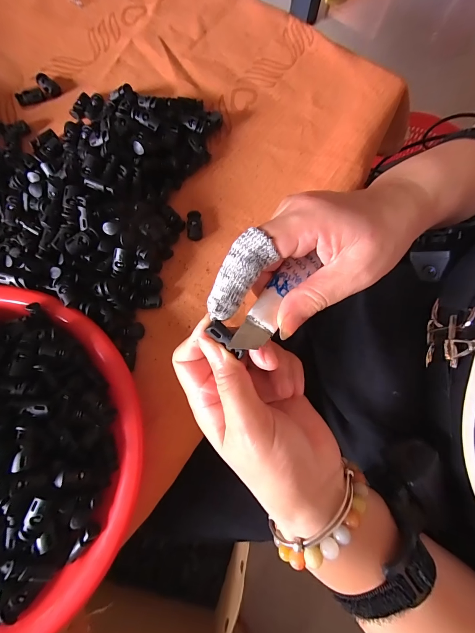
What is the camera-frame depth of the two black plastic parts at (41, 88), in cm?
32.1
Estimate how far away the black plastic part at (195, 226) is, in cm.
28.7
